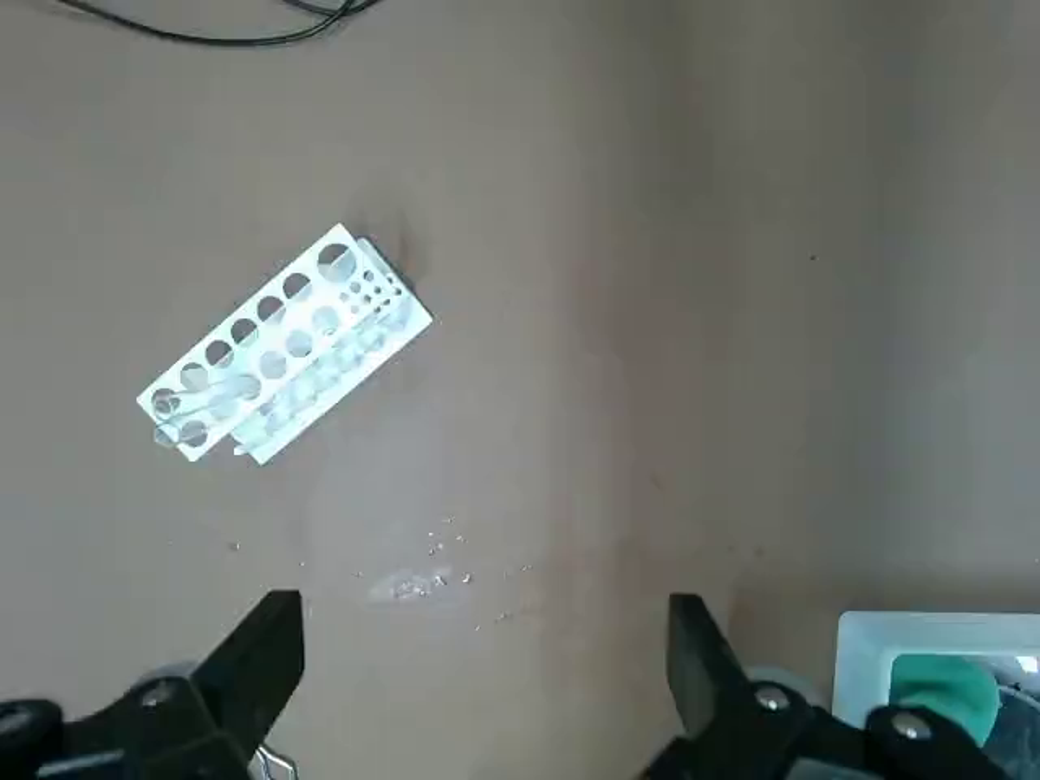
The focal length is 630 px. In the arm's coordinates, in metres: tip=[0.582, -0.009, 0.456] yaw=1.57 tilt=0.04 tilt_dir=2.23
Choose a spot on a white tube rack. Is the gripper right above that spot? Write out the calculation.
White tube rack: pixel (286, 345)
Spot straight below the gripper: (507, 403)
Offset right in the picture ≈ -0.175 m
Offset up in the picture ≈ 0.058 m
Picture right, in the arm's axes = (cos(yaw), sin(yaw)) = (cos(1.57), sin(1.57)) = (0.001, 1.000)
Picture up, in the arm's axes = (-sin(yaw), cos(yaw)) = (-1.000, 0.001)
Move = offset right × picture right + offset up × picture up = -0.175 × (0.001, 1.000) + 0.058 × (-1.000, 0.001) = (-0.058, -0.175) m
Goal = tip + move = (0.582, -0.009) + (-0.058, -0.175) = (0.524, -0.184) m
Distance to move = √((-0.058)² + (-0.175)²) = 0.184 m
Lined up (within 0.02 m)? 0.184 ≥ 0.02, so no
